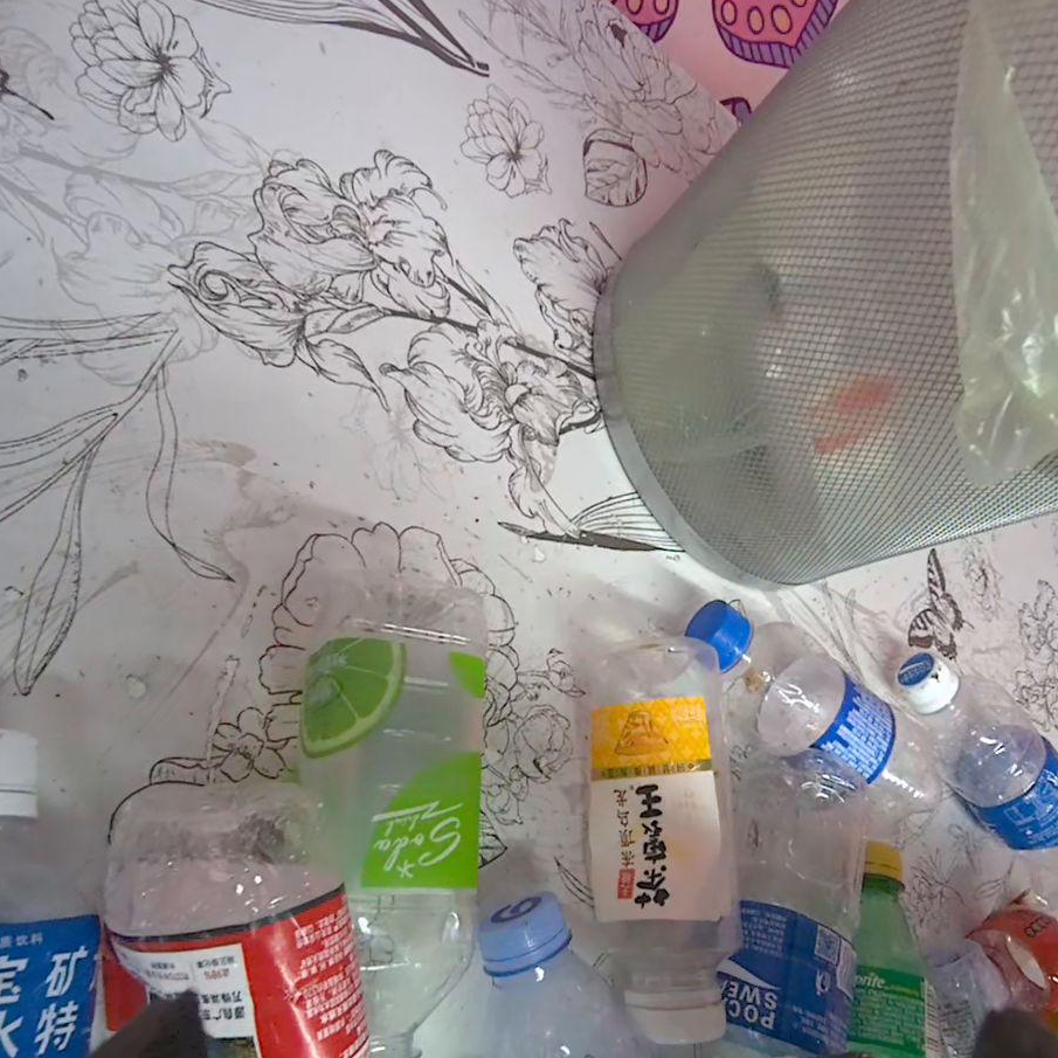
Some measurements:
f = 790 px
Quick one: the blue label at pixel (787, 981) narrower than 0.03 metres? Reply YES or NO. NO
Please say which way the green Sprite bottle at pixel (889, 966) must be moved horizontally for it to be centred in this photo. left
